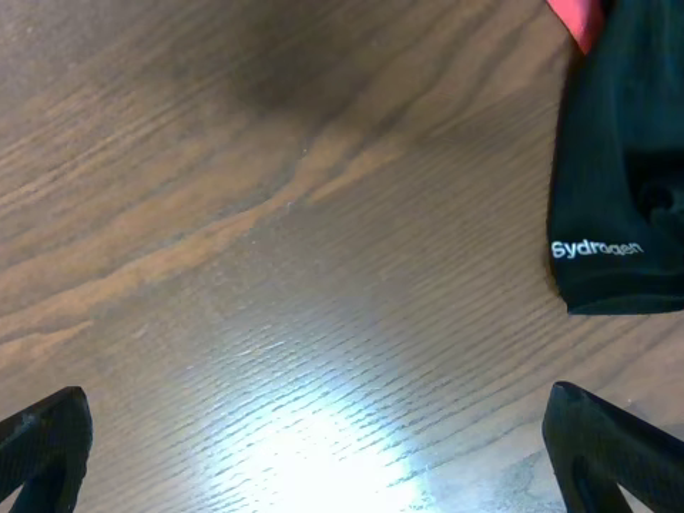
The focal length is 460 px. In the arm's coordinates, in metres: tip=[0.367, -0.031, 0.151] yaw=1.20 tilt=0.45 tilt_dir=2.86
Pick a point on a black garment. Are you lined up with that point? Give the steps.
Black garment: pixel (660, 157)
Going straight down, the gripper lands at: (328, 322)
Gap right in the picture ≈ 0.174 m
Gap up in the picture ≈ 0.089 m
Picture right, in the arm's axes = (cos(yaw), sin(yaw)) = (cos(1.20), sin(1.20)) = (0.362, 0.932)
Picture up, in the arm's axes = (-sin(yaw), cos(yaw)) = (-0.932, 0.362)
Move = gap right · picture right + gap up · picture up = 0.174 · (0.362, 0.932) + 0.089 · (-0.932, 0.362) = (-0.020, 0.194) m
New position = tip + move = (0.367, -0.031) + (-0.020, 0.194) = (0.347, 0.163) m
Length of the move = √((-0.020)² + 0.194²) = 0.195 m
Lined up (within 0.02 m)? 0.195 ≥ 0.02, so no
